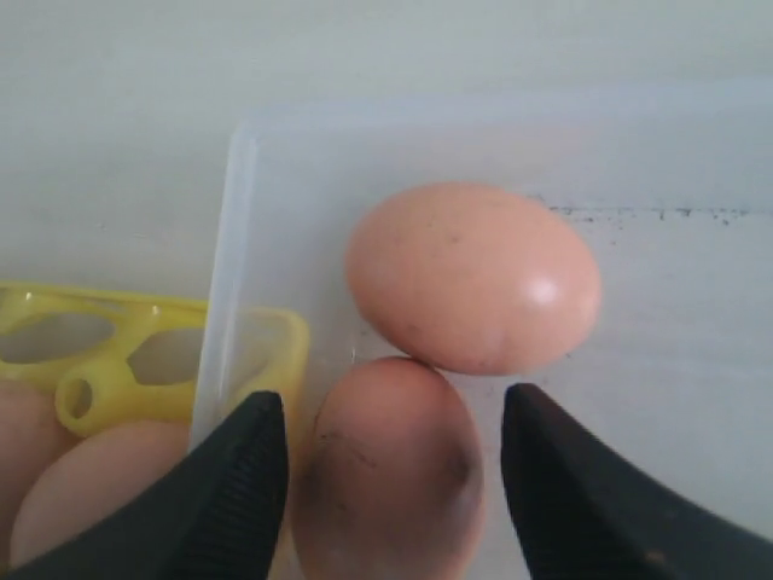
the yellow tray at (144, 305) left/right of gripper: left
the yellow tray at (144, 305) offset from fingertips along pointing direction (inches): 2
